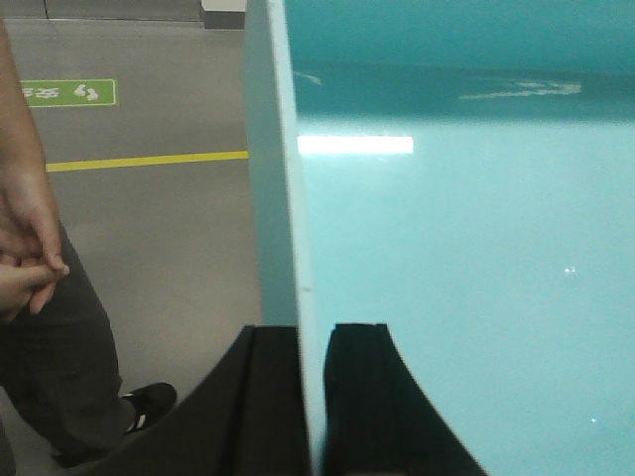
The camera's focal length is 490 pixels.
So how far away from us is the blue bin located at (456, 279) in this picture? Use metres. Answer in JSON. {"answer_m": 0.210}
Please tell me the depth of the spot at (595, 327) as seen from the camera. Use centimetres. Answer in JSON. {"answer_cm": 23.4}
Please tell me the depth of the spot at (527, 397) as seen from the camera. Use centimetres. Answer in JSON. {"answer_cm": 21.3}
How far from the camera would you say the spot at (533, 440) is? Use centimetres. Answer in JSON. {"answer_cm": 20.8}
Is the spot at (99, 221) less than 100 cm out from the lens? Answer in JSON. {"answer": false}
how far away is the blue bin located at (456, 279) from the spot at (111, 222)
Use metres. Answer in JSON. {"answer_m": 1.622}
